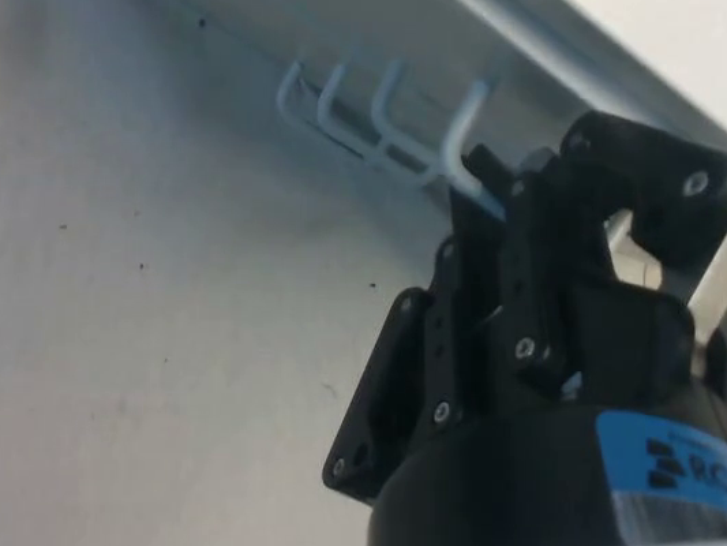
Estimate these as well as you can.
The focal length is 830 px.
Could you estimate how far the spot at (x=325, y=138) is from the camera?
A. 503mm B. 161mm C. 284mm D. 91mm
A
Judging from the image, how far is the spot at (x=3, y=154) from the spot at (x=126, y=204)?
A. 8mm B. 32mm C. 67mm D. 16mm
C
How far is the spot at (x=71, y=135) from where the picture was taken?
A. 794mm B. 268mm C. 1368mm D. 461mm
D
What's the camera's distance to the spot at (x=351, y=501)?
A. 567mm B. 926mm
A
